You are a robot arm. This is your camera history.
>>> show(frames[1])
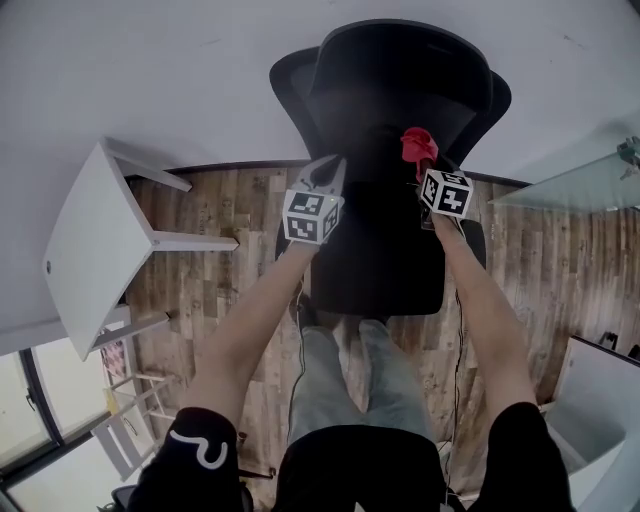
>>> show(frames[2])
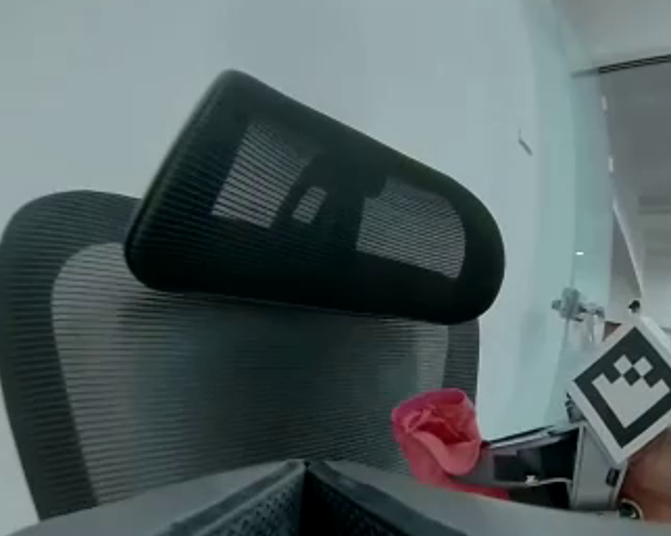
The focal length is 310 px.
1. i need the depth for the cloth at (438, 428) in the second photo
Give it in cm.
23.1
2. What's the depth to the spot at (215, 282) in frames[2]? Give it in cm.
19.9
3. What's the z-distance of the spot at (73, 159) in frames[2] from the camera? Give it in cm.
23.3
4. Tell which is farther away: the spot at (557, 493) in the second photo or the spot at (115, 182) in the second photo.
spot at (115, 182) in the second photo
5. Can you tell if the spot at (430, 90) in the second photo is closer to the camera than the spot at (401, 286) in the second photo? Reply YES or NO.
NO
